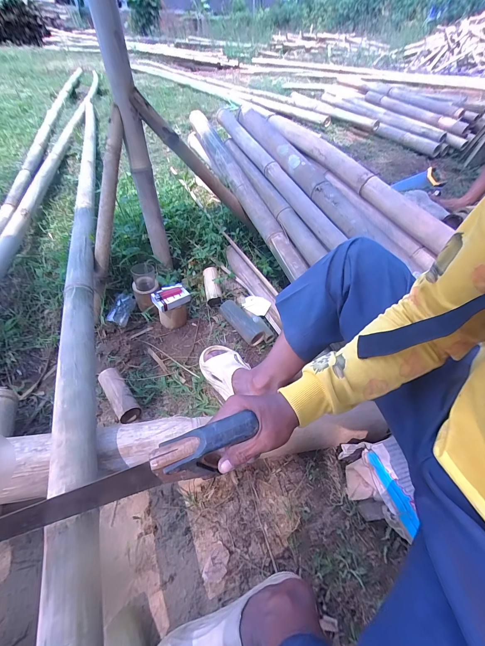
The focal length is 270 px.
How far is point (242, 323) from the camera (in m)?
0.824
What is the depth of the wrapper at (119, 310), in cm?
85.4
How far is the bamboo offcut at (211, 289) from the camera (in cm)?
92.4
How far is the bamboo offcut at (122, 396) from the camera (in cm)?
67.2
